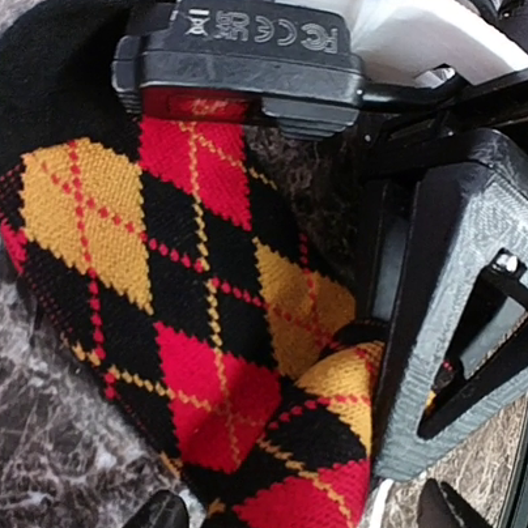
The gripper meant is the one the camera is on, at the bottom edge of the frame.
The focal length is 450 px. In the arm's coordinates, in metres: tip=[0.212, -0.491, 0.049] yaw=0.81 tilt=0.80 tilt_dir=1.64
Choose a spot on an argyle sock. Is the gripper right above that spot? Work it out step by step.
Argyle sock: at (169, 264)
Going straight down, the gripper lands at: (303, 509)
Error right in the picture ≈ -0.022 m
Error up in the picture ≈ 0.059 m
Picture right, in the arm's axes = (cos(yaw), sin(yaw)) = (cos(0.81), sin(0.81)) = (0.689, 0.724)
Picture up, in the arm's axes = (-sin(yaw), cos(yaw)) = (-0.724, 0.689)
Move = error right * picture right + error up * picture up = -0.022 * (0.689, 0.724) + 0.059 * (-0.724, 0.689) = (-0.058, 0.025) m
Target = tip + move = (0.212, -0.491) + (-0.058, 0.025) = (0.154, -0.466) m
Distance to move = sqrt((-0.058)^2 + 0.025^2) = 0.063 m
Lined up (within 0.02 m)? 0.063 >= 0.02, so no
